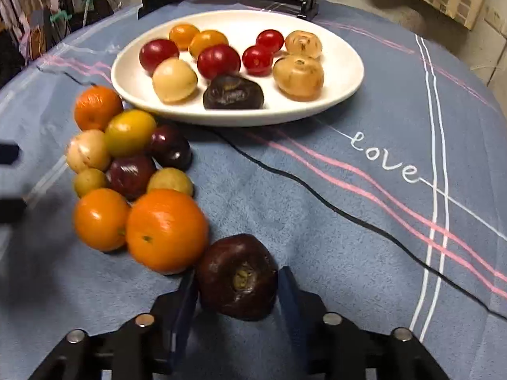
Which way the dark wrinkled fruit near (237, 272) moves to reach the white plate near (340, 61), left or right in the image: right.
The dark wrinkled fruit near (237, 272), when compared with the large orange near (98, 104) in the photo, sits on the right.
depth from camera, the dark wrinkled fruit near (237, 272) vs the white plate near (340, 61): closer
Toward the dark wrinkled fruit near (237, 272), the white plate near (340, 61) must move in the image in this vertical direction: down.
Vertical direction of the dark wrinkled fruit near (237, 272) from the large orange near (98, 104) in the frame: down
